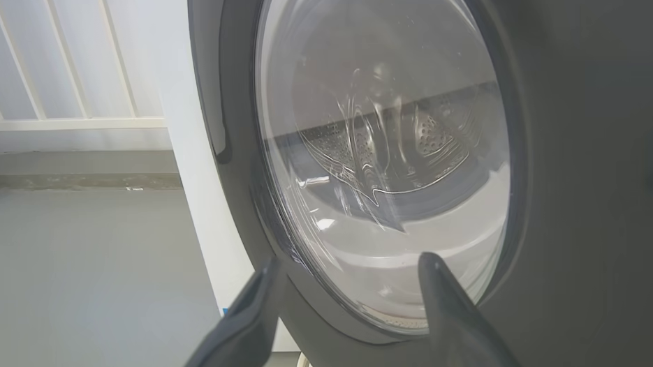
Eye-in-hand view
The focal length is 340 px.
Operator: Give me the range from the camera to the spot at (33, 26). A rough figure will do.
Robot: 44 inches
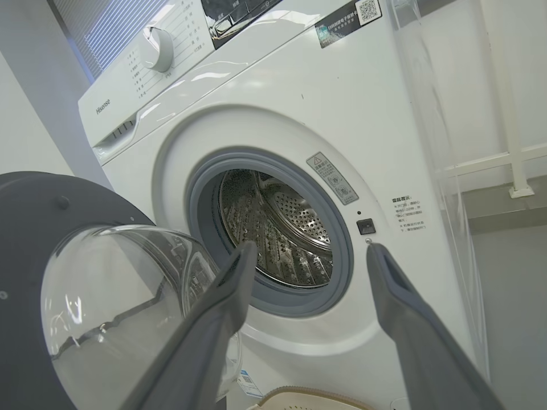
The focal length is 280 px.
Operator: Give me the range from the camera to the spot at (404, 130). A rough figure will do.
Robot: 11 inches
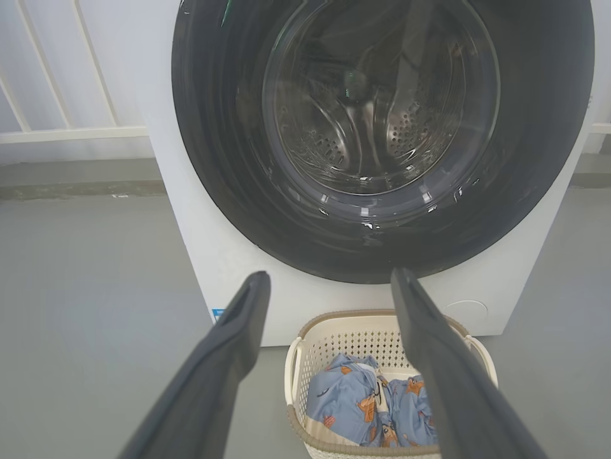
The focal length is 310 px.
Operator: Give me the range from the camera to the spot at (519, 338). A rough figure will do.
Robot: 24 inches
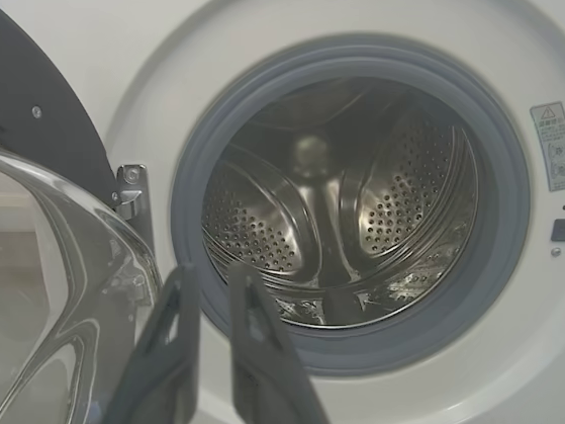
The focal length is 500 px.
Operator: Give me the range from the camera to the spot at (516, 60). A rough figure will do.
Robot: 16 inches
